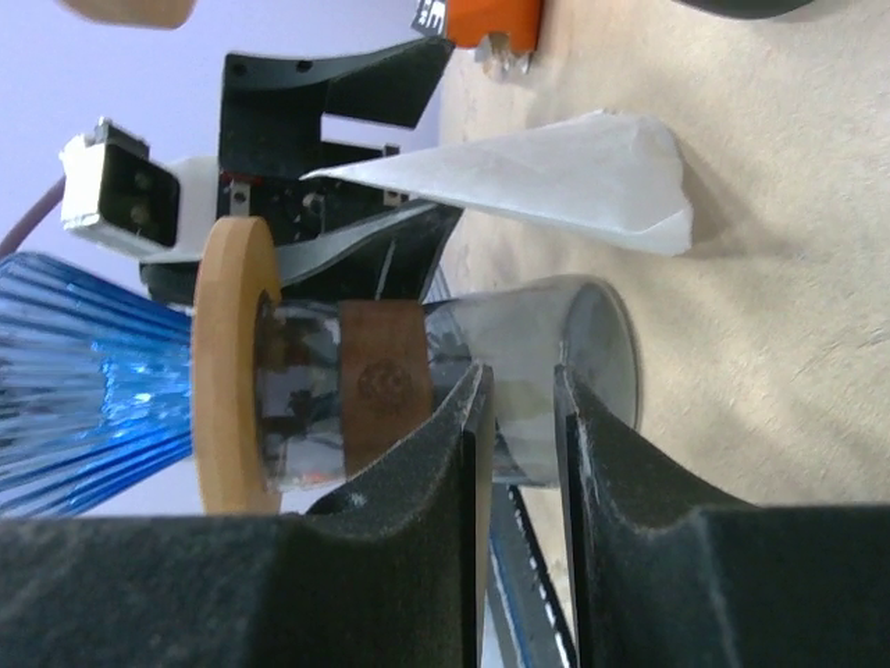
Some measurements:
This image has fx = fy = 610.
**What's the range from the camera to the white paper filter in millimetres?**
Approx. 173 mm

